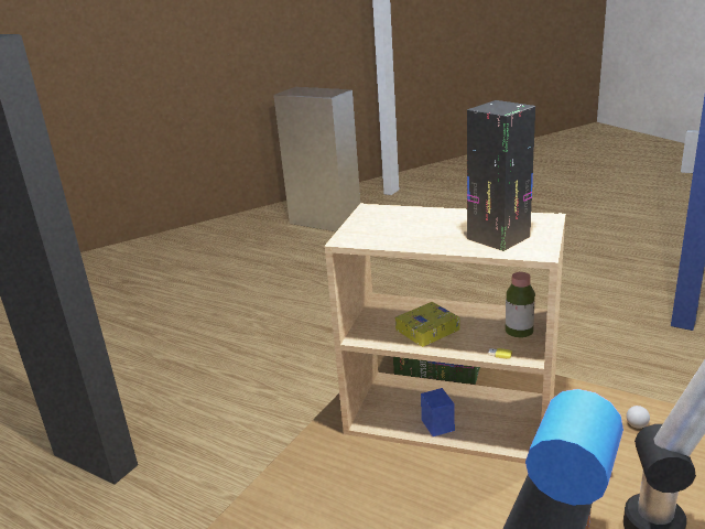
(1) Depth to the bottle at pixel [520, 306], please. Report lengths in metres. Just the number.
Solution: 1.15
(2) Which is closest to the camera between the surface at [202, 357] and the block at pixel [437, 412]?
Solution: block at pixel [437, 412]
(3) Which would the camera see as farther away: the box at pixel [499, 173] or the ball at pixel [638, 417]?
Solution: ball
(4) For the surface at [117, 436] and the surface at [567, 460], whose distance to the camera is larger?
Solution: surface at [117, 436]
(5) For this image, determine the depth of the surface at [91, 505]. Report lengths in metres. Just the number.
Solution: 2.01
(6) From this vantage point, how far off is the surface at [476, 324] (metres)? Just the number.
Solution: 1.22
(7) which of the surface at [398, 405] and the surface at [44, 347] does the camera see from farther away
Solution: surface at [44, 347]
